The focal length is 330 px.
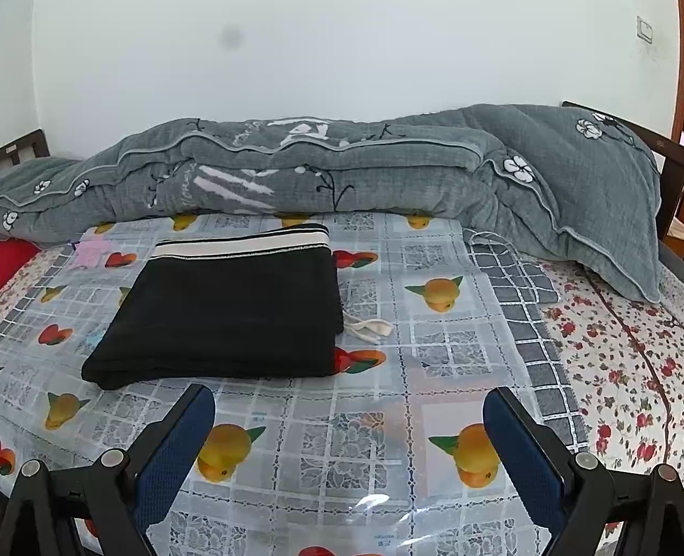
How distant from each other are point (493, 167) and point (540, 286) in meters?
0.270

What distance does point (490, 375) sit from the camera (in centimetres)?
33.3

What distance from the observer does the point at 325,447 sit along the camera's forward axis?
0.925ft

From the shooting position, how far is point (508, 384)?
1.055 feet

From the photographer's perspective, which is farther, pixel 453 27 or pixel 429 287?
pixel 453 27

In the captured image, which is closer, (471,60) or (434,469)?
(434,469)

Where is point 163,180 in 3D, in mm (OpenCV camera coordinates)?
(-410, -229, 668)

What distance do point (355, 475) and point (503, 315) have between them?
0.285 meters

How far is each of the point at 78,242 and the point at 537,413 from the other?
38.11 inches

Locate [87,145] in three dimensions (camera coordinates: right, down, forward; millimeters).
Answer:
(-933, -498, 891)

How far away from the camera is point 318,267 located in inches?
17.62

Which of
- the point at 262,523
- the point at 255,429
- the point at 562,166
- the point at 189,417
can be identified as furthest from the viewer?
the point at 562,166

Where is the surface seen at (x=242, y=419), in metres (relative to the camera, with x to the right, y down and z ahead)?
(-0.101, 0.142, 0.304)

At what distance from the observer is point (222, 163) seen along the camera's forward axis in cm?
63.1

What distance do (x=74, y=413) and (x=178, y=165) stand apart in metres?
0.569

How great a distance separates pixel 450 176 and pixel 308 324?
0.388 m

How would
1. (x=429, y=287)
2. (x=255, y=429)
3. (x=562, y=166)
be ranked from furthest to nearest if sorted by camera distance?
(x=562, y=166), (x=429, y=287), (x=255, y=429)

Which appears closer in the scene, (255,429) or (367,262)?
(255,429)

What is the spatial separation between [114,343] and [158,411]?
0.115 m

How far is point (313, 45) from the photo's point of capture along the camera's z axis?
2.439ft

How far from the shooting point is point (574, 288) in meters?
0.488

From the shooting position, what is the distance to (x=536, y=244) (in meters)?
0.559

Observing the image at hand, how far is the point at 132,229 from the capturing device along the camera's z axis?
0.663 metres
